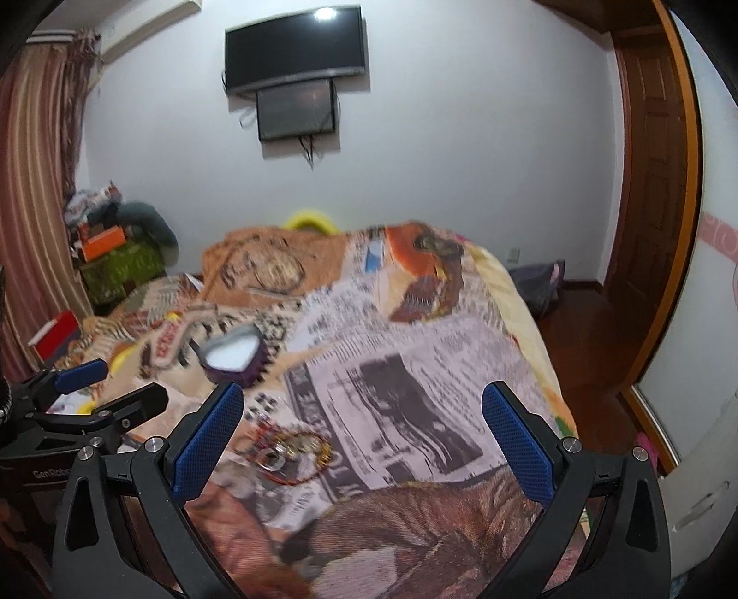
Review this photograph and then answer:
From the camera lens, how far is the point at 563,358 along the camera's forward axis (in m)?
1.156

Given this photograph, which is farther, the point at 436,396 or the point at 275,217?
the point at 275,217

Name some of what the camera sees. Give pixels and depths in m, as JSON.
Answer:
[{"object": "box", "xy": [233, 357], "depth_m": 0.359}]

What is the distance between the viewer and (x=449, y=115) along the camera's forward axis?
118.6 centimetres

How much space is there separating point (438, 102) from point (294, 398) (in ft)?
4.953

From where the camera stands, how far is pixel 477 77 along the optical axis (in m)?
1.051

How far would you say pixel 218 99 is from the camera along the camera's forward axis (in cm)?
112.2

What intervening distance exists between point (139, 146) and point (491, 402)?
6.920ft

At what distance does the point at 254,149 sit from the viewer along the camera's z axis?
129.0cm

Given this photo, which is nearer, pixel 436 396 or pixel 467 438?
pixel 467 438

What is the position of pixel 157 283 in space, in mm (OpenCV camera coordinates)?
(-885, -92, 1017)

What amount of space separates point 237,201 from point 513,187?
1565mm

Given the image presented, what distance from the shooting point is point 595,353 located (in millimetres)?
1145

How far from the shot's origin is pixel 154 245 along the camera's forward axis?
1.446 metres

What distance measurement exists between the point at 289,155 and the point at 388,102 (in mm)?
586

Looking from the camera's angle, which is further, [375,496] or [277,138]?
[277,138]

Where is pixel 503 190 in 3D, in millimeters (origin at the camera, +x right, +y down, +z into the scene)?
(813, -643, 1372)

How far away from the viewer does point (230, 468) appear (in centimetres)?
19.4
